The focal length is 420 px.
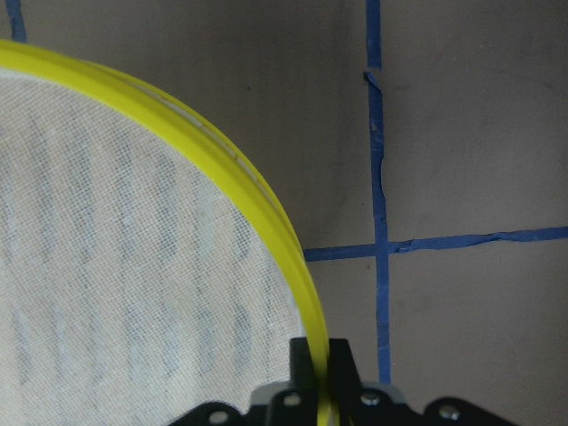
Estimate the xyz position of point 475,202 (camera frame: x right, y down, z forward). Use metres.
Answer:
(0.147, -0.008, 0.321)

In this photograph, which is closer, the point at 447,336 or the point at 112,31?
the point at 112,31

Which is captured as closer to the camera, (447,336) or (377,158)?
(377,158)

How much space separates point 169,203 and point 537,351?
33.9 cm

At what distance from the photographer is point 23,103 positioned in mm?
154

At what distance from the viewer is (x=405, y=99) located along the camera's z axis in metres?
0.303

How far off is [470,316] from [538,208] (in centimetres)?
10.0

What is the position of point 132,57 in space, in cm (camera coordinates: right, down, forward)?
(-10.4, -10.7, 28.9)

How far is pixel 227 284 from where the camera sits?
0.173 metres

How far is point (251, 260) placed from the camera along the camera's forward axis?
0.168 m

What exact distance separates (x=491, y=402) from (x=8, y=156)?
0.392m

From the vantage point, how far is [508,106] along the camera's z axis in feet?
1.009

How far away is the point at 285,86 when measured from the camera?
0.976ft

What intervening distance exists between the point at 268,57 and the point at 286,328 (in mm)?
198

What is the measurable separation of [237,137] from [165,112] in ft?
0.615

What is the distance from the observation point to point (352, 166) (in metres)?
0.311

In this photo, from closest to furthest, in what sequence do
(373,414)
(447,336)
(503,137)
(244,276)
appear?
1. (373,414)
2. (244,276)
3. (503,137)
4. (447,336)

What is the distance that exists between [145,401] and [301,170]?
18.5 centimetres

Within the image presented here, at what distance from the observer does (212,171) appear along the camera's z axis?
12.0 cm

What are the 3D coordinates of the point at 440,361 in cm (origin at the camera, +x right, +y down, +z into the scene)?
(13.0, 12.4, 34.8)

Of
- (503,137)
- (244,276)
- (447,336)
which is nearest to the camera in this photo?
(244,276)

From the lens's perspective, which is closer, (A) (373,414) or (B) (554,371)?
(A) (373,414)

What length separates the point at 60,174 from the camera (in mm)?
168
